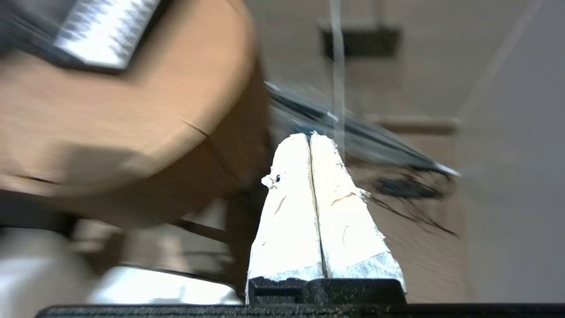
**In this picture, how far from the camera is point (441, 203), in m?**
Approximately 0.786 metres.

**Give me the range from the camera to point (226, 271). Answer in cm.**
Approximately 81.8 centimetres.

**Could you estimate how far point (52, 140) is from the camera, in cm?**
Approximately 35.2 centimetres.

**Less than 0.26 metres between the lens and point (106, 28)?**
Nope.

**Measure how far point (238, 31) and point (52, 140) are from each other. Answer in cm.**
Approximately 27.1 centimetres.

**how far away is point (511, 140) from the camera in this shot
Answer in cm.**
Approximately 55.1 centimetres.

